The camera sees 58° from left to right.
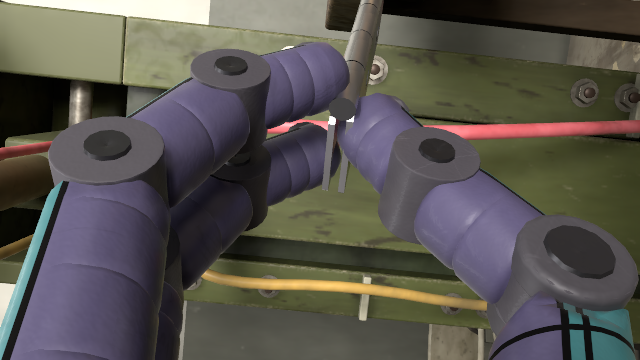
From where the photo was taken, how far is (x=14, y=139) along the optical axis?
0.652 m

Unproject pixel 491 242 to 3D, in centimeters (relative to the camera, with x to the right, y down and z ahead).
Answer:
(2.0, 0.7, 7.0)

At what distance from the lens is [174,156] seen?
6.5 centimetres

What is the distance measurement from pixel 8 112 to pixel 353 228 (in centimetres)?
47.2

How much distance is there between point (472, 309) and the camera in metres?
0.680

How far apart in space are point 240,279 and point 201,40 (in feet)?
0.946

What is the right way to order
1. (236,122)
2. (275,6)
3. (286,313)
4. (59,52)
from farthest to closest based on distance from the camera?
(286,313) → (275,6) → (59,52) → (236,122)

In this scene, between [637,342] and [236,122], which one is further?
[637,342]

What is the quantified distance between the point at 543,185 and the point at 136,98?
508mm

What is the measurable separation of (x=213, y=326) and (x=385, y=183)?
1903mm

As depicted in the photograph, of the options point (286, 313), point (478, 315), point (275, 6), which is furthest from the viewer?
point (286, 313)

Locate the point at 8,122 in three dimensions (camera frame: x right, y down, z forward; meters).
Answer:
(-0.406, -0.075, 0.760)

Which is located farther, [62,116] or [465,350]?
[465,350]

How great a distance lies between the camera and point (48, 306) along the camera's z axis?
1.77 inches

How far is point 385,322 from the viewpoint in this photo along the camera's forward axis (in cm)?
189.9

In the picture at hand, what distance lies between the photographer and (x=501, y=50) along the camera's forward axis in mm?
1785

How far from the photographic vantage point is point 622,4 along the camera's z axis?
0.929 metres

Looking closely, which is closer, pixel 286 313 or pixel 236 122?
pixel 236 122

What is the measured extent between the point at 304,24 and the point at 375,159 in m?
1.746

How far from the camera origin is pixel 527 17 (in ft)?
3.041

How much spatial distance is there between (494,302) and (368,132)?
30mm

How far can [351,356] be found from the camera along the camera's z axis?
6.277 feet

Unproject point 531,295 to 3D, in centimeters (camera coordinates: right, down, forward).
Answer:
(2.4, 1.3, 6.5)
